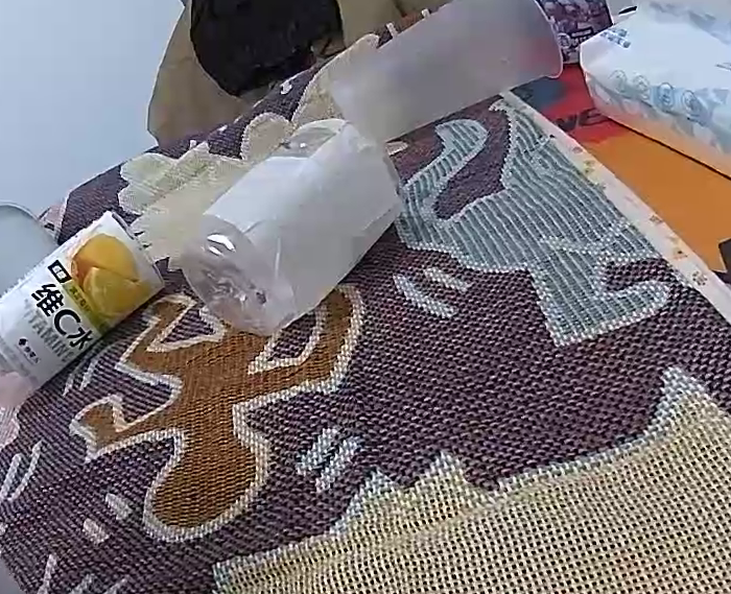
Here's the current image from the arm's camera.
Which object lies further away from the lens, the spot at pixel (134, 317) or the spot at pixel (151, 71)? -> spot at pixel (151, 71)
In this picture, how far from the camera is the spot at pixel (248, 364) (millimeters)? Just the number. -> 293
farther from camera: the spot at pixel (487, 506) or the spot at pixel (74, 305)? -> spot at pixel (74, 305)
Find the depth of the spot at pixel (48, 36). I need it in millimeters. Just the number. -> 1529
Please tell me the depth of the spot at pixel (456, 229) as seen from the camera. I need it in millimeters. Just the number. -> 320
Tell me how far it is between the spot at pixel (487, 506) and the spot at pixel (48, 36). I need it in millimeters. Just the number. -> 1805
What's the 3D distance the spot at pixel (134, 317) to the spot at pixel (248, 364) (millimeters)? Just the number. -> 129
